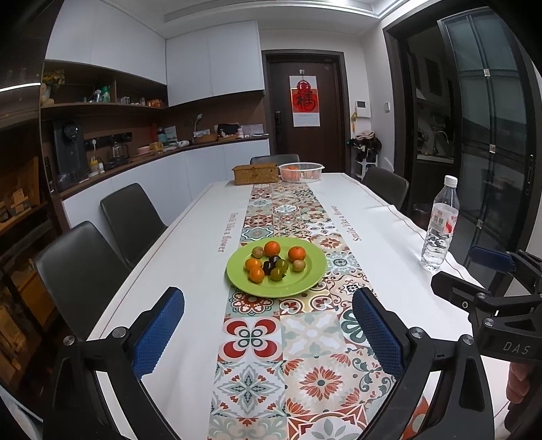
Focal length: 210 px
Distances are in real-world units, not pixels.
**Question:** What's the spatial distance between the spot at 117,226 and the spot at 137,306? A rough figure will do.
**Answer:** 72 cm

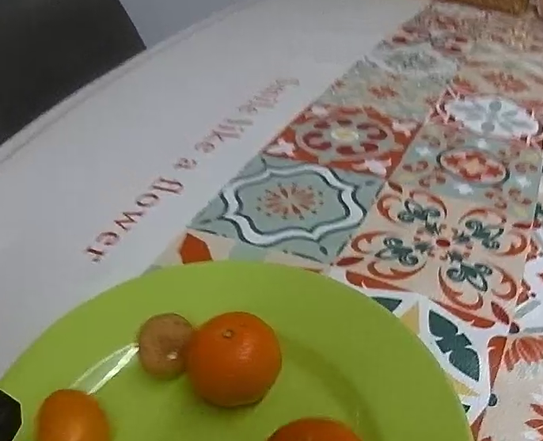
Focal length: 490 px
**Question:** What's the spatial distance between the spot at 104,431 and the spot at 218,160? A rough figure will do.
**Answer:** 23 cm

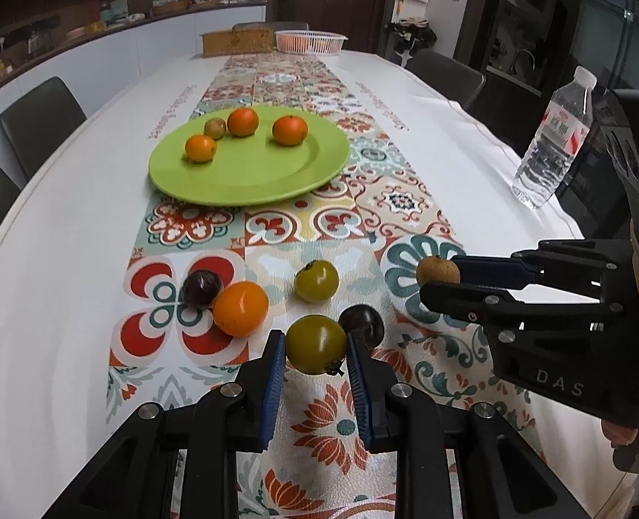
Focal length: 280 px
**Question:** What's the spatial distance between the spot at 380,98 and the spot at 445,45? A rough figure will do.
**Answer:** 171 cm

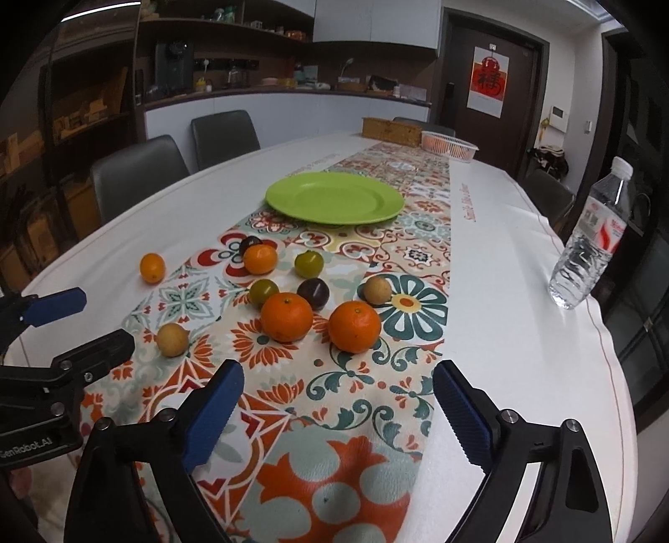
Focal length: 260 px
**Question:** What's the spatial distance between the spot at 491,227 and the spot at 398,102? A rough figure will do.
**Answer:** 176 cm

